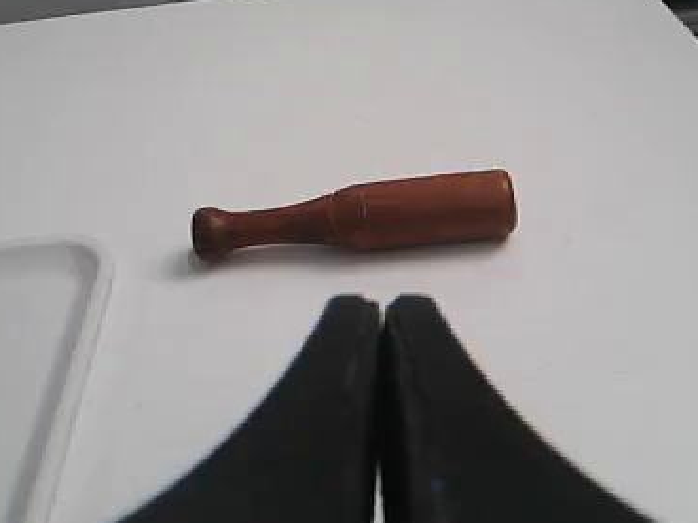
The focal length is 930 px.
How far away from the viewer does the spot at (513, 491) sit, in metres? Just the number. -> 0.073
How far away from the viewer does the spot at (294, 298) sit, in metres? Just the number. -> 0.417
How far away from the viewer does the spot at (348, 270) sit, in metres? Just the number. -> 0.429
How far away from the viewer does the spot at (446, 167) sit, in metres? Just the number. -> 0.488
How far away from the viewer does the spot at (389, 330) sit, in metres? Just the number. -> 0.106
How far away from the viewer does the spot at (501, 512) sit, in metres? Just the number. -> 0.070
